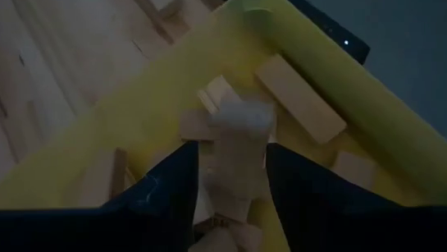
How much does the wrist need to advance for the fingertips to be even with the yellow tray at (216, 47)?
0.106 m
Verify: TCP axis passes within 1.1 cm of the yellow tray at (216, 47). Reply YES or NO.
NO
